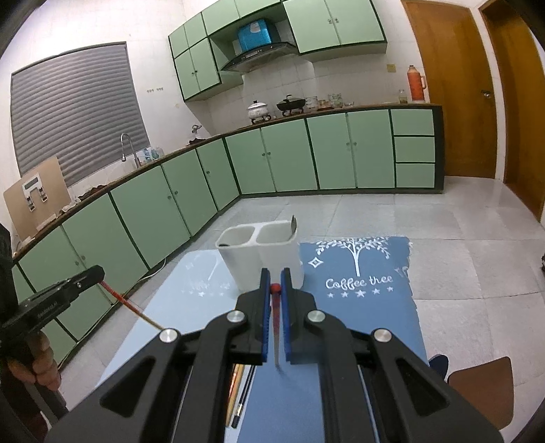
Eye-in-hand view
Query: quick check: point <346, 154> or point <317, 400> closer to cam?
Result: Point <317, 400>
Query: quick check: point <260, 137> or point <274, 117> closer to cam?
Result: Point <260, 137>
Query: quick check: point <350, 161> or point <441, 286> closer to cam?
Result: Point <441, 286>
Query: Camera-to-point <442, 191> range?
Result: 1.49 meters
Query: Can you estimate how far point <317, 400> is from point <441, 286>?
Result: 0.96 meters
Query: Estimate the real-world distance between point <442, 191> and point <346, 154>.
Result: 0.98 meters
